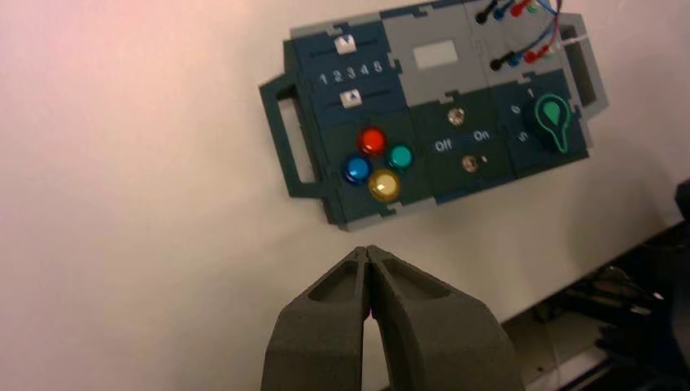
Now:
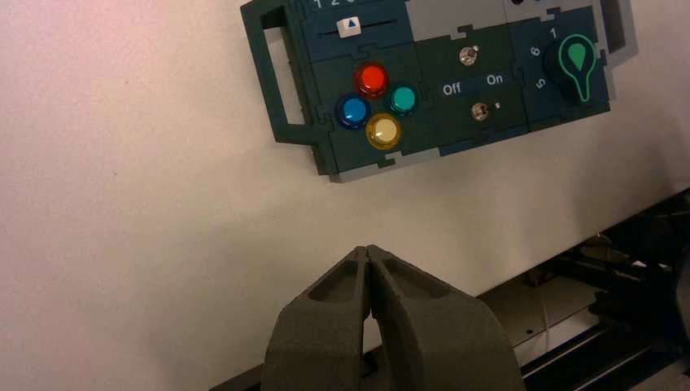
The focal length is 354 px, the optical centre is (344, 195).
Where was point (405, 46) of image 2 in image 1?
[400, 111]
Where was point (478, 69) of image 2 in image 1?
[466, 127]
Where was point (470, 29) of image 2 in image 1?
[456, 94]
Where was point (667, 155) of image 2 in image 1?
[654, 192]
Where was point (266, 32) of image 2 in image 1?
[280, 104]
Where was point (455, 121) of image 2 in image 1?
[448, 173]
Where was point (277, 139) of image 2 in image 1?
[291, 195]
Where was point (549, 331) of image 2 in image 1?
[559, 369]
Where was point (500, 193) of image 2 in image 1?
[498, 234]
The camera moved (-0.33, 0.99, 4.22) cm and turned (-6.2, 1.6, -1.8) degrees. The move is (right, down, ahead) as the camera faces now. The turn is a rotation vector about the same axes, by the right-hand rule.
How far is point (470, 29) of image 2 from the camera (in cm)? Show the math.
Match in image 1: (456, 94)
Lens distortion: small
Without the rotation = (456, 94) rotated by (6.2, -1.6, 1.8) degrees = (453, 56)
Disparity in y = 56 - 29 = 27 px
Pixels from centre = 56 - 195 = -139 px
Depth = (focal length * move down - pixels from centre * move ahead) / disparity = (354 * 0.99 - (-139) * 4.22) / 27 = (350.46 - (-586.58)) / 27 = 937.04 / 27 = 34.7 cm
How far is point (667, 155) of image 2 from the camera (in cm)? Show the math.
Match in image 1: (654, 192)
Lens distortion: small
Without the rotation = (654, 192) rotated by (6.2, -1.6, 1.8) degrees = (639, 163)
Disparity in x = 639 - 667 = -28 px
Pixels from centre = 639 - 344 = 295 px
Depth = (focal length * move right - pixels from centre * move ahead) / disparity = (354 * (-0.33) - 295 * 4.22) / (-28) = (-116.82 - 1244.9) / (-28) = -1361.72 / (-28) = 48.6 cm
